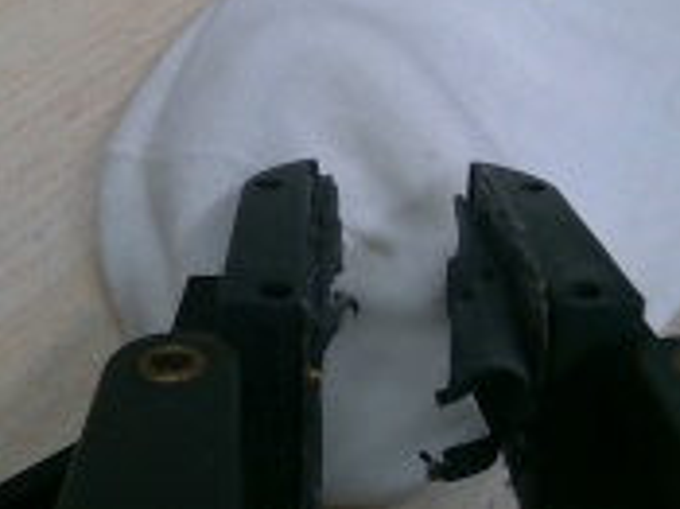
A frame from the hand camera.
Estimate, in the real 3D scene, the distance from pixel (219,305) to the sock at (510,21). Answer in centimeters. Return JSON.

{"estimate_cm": 8.8}

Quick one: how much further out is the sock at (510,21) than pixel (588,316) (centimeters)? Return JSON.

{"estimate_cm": 6.6}

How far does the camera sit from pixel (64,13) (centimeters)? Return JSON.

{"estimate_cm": 12.7}

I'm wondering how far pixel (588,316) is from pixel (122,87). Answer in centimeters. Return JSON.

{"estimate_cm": 8.0}

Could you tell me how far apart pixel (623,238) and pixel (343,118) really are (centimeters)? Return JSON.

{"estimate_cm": 4.5}

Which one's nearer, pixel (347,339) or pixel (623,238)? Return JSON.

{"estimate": "pixel (347,339)"}

